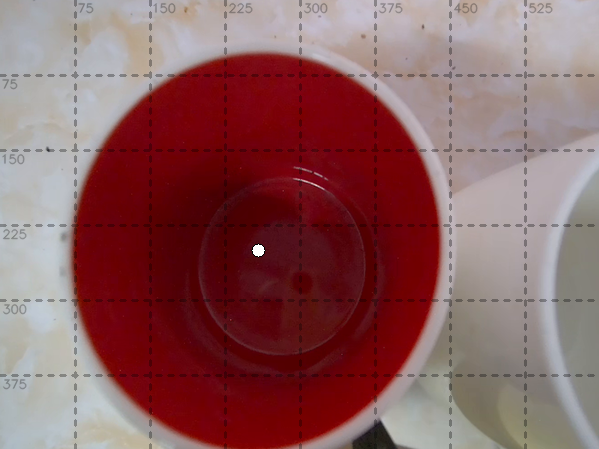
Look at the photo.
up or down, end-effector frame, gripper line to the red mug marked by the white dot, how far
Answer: 28 mm up.
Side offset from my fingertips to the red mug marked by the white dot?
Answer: 19 mm to the left.
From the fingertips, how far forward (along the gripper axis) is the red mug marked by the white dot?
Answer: 51 mm.
